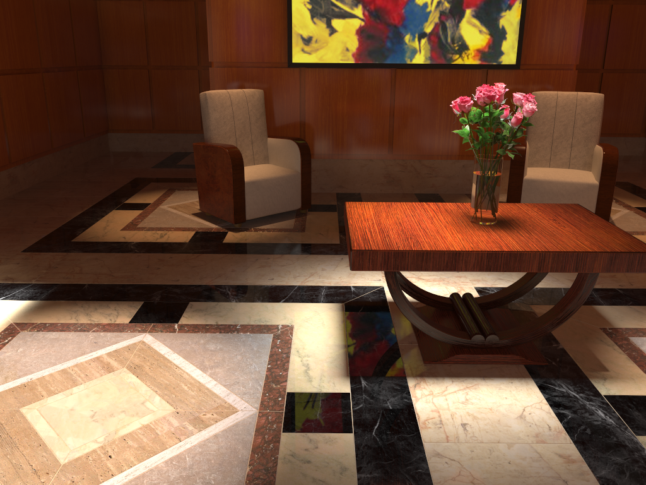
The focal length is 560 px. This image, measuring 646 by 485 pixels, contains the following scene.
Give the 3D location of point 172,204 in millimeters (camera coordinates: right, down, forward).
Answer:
(-1288, -135, 4785)

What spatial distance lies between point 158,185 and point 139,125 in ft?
6.93

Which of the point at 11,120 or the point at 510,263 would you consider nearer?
the point at 510,263

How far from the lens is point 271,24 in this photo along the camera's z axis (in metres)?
4.78

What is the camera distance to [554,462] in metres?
1.77

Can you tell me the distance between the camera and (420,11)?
15.4 ft

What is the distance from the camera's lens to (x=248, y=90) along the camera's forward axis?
4494mm

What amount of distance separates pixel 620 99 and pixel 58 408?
7264 mm

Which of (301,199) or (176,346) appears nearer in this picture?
(176,346)

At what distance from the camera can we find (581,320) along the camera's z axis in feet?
8.96

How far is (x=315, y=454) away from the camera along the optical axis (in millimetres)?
1802

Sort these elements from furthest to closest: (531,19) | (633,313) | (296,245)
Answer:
(531,19)
(296,245)
(633,313)

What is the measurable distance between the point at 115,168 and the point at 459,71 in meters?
3.83

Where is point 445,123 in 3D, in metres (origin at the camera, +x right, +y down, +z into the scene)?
(1.09, -0.87, 5.01)

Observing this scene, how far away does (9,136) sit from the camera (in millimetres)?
4951

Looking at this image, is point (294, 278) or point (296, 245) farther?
point (296, 245)

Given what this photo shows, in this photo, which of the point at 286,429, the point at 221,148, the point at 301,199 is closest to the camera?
the point at 286,429

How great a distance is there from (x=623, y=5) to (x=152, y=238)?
20.5 ft

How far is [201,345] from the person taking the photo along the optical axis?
2.47m

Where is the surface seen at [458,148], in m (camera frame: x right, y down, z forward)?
(1.23, -0.65, 5.07)

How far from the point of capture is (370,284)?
10.3 feet

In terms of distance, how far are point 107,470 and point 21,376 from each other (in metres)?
0.75

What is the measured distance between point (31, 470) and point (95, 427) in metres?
0.24
